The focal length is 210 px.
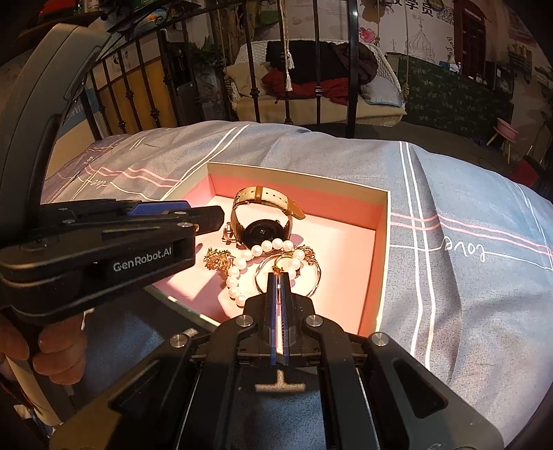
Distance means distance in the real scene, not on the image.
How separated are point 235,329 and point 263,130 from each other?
0.365m

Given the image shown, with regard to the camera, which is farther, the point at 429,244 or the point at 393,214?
the point at 393,214

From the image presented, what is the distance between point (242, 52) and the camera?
4.043ft

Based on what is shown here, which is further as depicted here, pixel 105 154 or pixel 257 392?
pixel 105 154

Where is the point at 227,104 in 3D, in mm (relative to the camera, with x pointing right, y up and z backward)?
(-296, 738, -1149)

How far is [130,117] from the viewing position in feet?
2.399

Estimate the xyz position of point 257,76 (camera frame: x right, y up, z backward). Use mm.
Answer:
(-126, 1017, -1219)

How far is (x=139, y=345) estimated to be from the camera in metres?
0.125

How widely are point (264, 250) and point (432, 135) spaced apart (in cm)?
221.6

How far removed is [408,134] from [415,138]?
0.278ft

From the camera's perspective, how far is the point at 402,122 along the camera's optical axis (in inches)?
67.45

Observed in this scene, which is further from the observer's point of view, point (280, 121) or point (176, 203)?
point (280, 121)

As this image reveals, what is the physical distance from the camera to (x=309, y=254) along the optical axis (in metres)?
0.181

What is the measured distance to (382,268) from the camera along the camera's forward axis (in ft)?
0.401

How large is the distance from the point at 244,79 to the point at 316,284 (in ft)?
4.732

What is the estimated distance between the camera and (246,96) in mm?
1205

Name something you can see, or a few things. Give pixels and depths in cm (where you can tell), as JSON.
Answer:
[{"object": "pearl bracelet", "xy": [235, 273]}, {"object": "beige-strapped watch", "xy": [263, 211]}, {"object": "thin bangle", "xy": [318, 280]}, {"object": "gold brooch", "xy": [218, 258], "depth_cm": 18.7}]

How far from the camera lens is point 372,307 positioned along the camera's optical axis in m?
0.115
